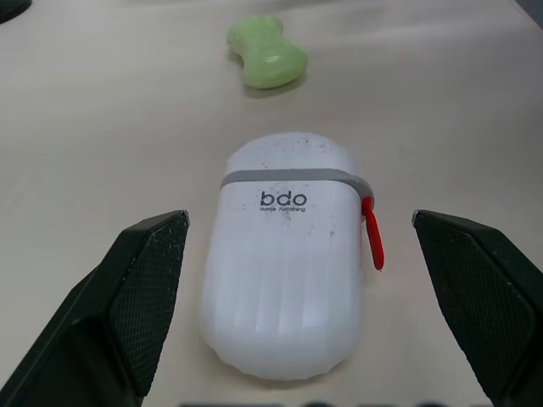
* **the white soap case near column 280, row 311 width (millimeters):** 60
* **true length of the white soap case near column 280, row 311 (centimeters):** 11
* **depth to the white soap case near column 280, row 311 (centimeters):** 12
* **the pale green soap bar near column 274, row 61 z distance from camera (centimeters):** 24
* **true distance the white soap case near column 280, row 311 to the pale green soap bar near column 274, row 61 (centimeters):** 19
